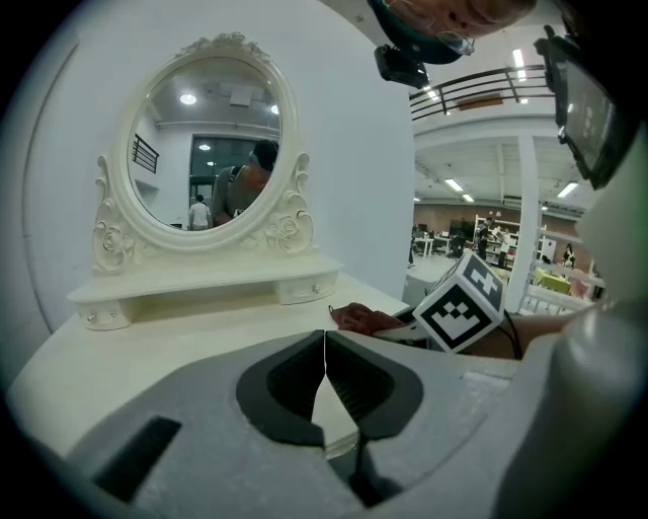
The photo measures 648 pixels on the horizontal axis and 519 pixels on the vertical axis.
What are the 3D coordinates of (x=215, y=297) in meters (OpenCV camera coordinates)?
(-0.300, 0.115, 0.364)

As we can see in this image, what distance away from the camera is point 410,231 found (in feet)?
2.811

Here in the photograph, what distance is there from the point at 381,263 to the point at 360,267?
0.476 ft

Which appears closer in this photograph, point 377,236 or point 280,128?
point 280,128

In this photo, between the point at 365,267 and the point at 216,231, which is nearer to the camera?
the point at 216,231

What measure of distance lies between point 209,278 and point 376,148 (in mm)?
786

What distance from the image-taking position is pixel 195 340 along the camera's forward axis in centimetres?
22.2

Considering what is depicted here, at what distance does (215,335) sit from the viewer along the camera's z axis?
0.811ft

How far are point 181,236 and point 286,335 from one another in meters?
0.342

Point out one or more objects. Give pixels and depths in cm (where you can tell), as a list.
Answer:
- low shelf (204, 283): 26.6 cm
- oval mirror (208, 141)

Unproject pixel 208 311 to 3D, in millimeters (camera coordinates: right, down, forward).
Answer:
(-281, 136, 309)

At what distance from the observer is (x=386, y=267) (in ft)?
2.559

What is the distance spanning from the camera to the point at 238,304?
0.358 meters

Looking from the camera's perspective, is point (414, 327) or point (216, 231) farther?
point (216, 231)

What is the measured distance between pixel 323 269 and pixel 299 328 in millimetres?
157

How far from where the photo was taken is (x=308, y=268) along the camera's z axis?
1.292 ft

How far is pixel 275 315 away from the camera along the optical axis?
33.4 centimetres

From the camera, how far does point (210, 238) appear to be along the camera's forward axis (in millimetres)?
333
